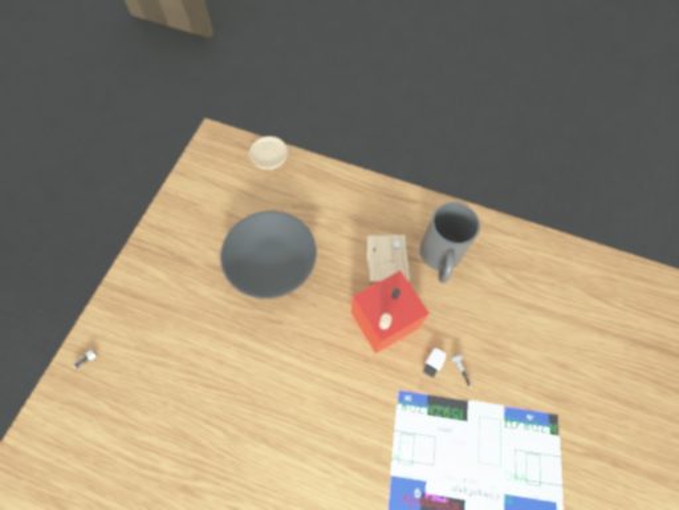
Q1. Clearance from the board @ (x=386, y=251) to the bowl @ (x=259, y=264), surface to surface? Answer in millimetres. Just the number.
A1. 78

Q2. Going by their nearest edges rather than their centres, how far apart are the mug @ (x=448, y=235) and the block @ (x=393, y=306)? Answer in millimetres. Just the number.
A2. 49

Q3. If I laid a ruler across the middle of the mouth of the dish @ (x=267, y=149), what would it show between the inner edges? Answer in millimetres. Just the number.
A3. 60

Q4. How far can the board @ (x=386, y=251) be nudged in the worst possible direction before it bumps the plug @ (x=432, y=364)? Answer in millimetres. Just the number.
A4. 103

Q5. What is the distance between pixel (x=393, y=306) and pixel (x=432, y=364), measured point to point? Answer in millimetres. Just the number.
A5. 105

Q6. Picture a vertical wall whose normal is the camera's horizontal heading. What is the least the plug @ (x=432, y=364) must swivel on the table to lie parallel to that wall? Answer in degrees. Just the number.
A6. 58

